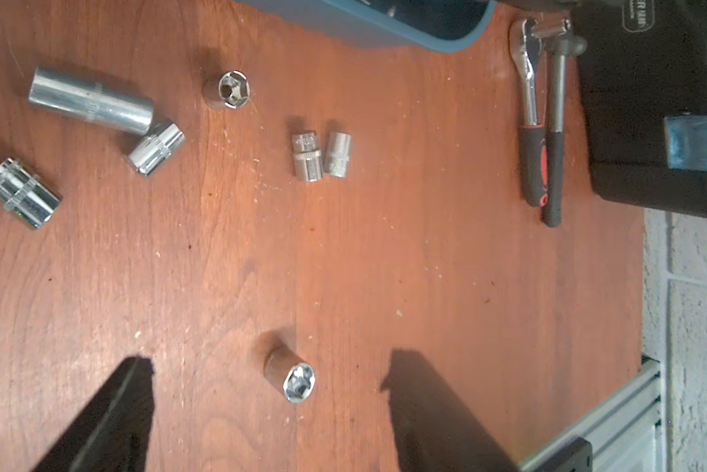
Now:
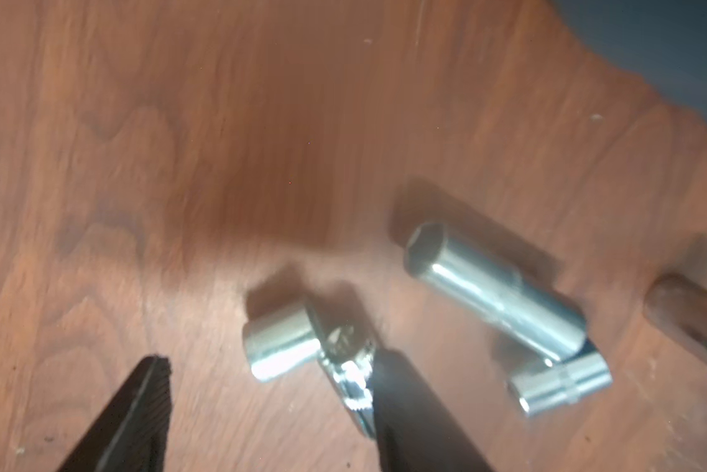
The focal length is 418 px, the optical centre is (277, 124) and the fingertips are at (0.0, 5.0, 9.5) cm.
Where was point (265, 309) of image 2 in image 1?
out of view
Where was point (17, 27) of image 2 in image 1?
out of view
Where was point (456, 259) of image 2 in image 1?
[45, 80]
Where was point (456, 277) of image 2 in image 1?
[49, 92]
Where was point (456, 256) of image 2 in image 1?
[44, 77]
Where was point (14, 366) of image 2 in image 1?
out of view
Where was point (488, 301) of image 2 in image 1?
[81, 104]
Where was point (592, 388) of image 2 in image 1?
[176, 144]
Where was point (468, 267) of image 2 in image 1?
[56, 83]
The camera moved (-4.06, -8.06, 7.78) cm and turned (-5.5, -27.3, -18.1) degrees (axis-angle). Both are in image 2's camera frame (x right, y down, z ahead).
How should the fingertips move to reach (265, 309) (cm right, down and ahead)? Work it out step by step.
In image 1: out of view, so can't triangulate
Estimated depth ≈ 12.6 cm
Right of the camera ≈ -0.3 cm
Down from the camera ≈ 5.2 cm
From the fingertips = (right, down, depth) - fingertips = (-0.3, 5.2, 12.6) - (0.0, 5.0, 9.5) = (-0.3, 0.2, 3.1) cm
Would the fingertips close on that exact spot? no
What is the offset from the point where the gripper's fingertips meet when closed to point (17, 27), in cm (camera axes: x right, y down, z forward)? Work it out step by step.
In image 1: out of view, so can't triangulate
Estimated depth ≈ 11.0 cm
Right of the camera ≈ -6.8 cm
Down from the camera ≈ -2.4 cm
From the fingertips = (right, down, depth) - fingertips = (-6.8, -2.4, 11.0) - (0.0, 5.0, 9.5) = (-6.8, -7.4, 1.5) cm
Would the fingertips close on that exact spot? no
